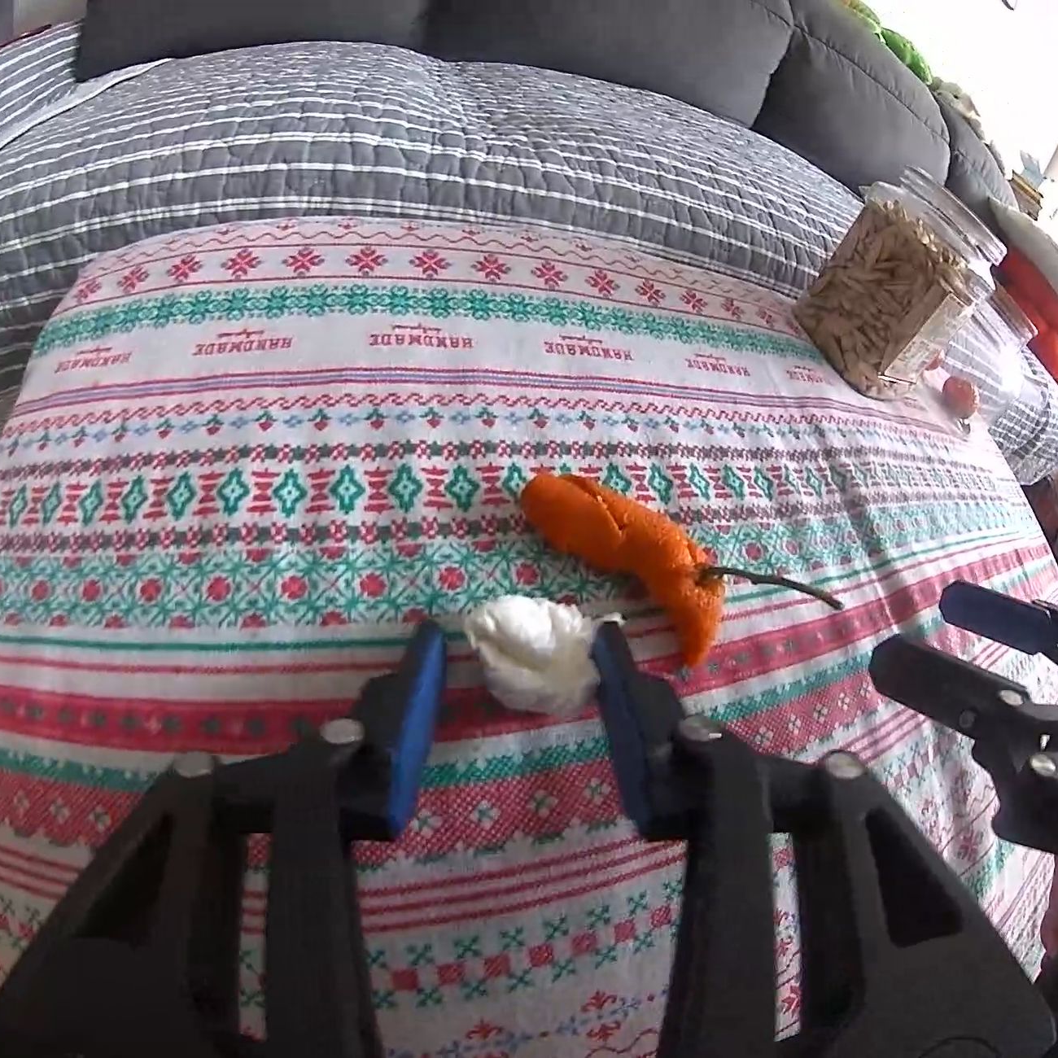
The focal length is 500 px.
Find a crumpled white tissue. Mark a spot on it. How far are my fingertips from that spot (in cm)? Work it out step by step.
Where the fingertips would meet: at (517, 643), depth ≈ 13.1 cm
Crumpled white tissue: at (535, 664), depth ≈ 11.4 cm
Ahead = object depth - fingertip depth = 11.4 - 13.1 = -1.7 cm
Right of the fingertips ≈ 0.4 cm
Down from the fingertips ≈ 0.1 cm
Distance = √(ahead² + right² + down²) = √((-1.7)² + 0.4² + 0.1²) = 1.7 cm
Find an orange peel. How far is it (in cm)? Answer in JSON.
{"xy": [637, 554], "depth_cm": 14.0}
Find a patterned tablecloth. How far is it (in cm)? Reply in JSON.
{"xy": [295, 456], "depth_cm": 14.5}
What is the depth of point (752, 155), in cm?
40.2
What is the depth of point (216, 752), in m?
0.10
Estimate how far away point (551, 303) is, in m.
0.21
